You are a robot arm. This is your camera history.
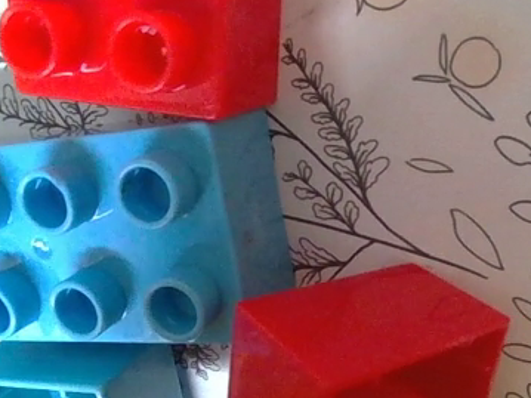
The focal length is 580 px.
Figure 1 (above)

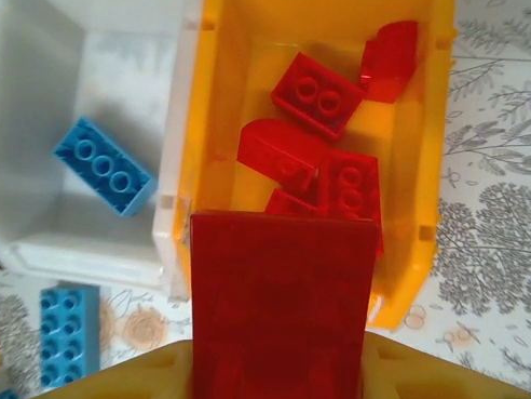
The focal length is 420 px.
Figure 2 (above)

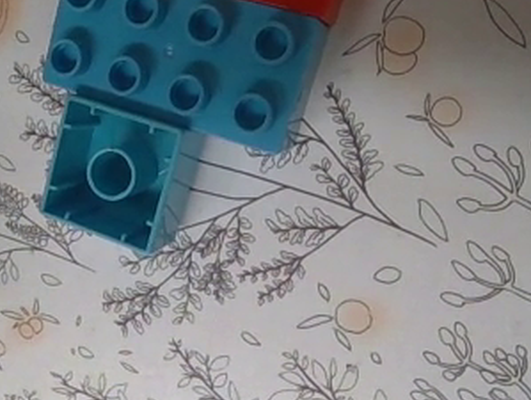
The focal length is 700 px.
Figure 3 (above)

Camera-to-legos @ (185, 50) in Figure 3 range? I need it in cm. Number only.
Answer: 16.1
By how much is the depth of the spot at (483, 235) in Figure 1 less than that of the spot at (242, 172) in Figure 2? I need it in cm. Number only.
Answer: 19.0
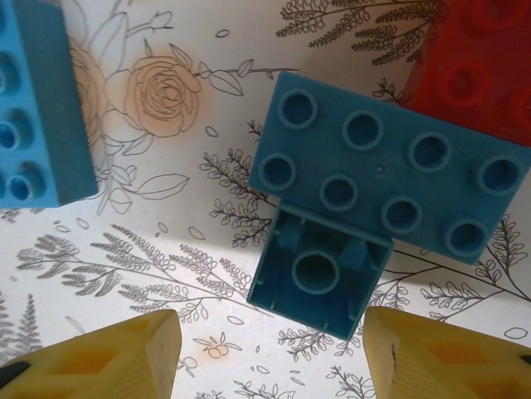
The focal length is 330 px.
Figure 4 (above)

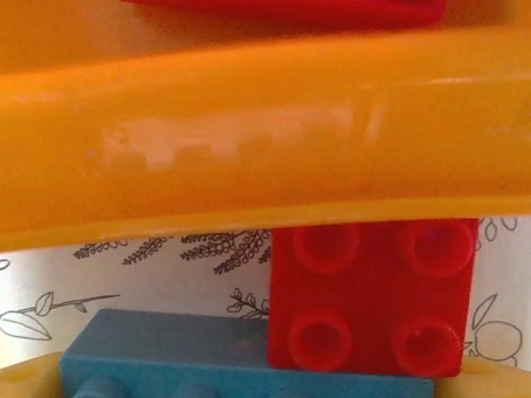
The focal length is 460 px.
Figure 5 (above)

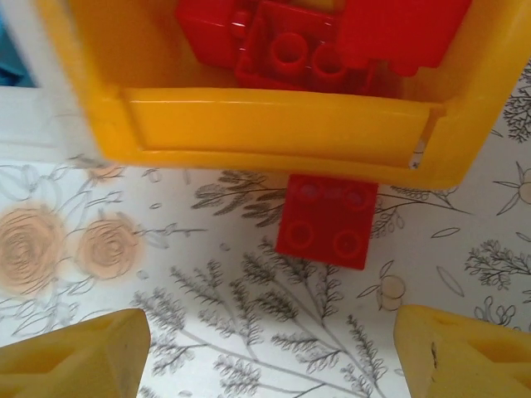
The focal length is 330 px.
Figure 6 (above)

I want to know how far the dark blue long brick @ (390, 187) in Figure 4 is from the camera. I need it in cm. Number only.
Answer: 8.0
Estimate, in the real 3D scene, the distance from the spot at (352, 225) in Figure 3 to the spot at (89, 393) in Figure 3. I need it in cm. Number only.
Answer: 9.2
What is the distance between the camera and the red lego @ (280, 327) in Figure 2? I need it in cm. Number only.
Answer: 7.7
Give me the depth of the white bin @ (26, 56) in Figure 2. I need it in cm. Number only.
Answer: 24.6
